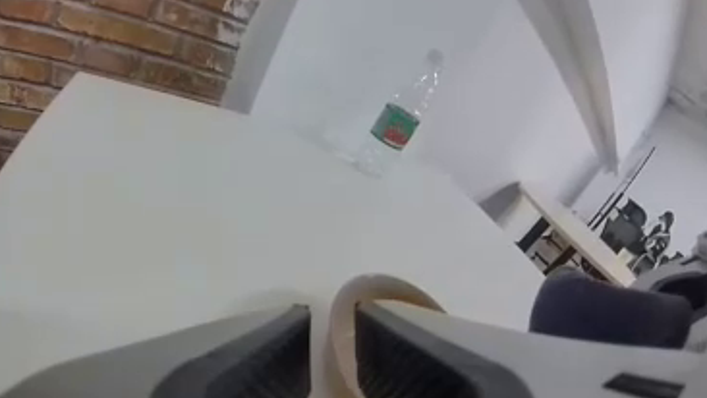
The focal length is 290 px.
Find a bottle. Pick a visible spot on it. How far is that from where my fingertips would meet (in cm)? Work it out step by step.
Where the fingertips would meet: at (335, 301), depth ≈ 11.0 cm
Bottle: at (396, 126), depth ≈ 44.3 cm
Forward = object depth - fingertip depth = 44.3 - 11.0 = 33.3 cm
Right of the fingertips ≈ 12.0 cm
Down from the fingertips ≈ -11.8 cm
Total distance = √(forward² + right² + down²) = √(33.3² + 12.0² + (-11.8)²) = 37.3 cm
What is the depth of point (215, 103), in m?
0.615
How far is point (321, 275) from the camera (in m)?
0.256
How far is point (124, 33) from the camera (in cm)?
45.7
